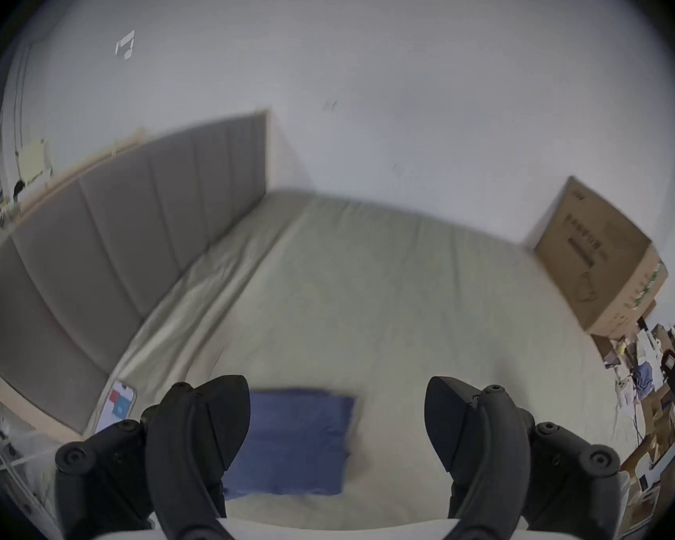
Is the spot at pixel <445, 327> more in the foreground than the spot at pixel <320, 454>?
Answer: No
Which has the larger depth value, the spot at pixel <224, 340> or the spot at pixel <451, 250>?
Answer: spot at pixel <451, 250>
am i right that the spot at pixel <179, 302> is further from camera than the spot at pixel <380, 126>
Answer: No
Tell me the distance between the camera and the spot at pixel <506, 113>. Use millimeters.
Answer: 616
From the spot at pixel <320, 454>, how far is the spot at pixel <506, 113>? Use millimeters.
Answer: 1253
